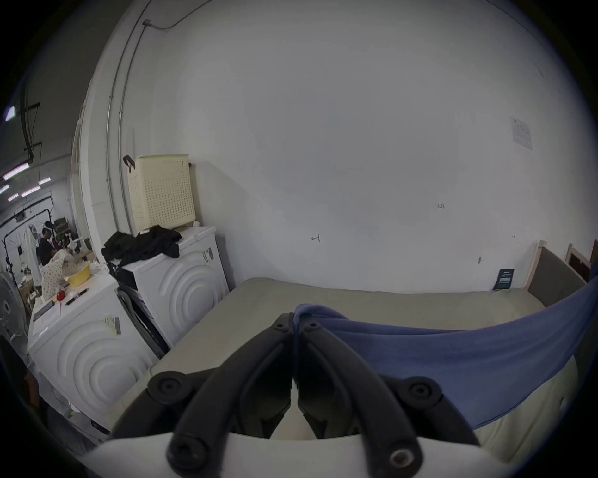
So how far away from us is the surface at (252, 182) in this picture (cm)? Leave out the unit.
96
Distance from camera: which is greater, the surface at (365, 286) or the surface at (352, 159)?
surface at (365, 286)
What is the depth value of the surface at (281, 276) (cm)? Leave out the unit.
110
How far into the scene is the surface at (381, 274), counting from the camera (cm)? Leave out the unit.
89
Is the surface at (310, 85) more than 40 centimeters from where the picture was taken?
Yes.
